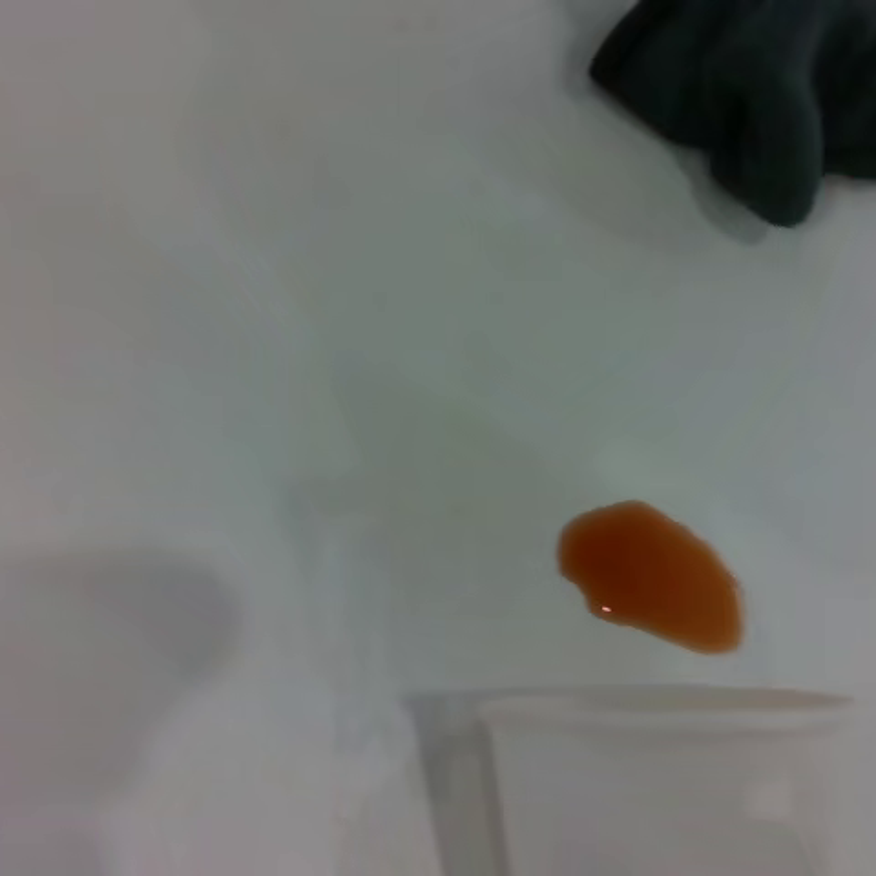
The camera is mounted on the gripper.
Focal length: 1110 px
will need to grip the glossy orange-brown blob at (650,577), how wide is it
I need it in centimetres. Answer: 2.9 centimetres.
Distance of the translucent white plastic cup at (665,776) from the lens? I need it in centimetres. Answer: 25.5 centimetres.
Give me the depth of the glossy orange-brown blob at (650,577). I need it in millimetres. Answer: 269 millimetres.
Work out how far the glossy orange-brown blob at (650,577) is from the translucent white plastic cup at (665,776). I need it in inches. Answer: 1.8 inches.
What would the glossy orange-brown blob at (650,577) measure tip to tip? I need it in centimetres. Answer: 4.8 centimetres.
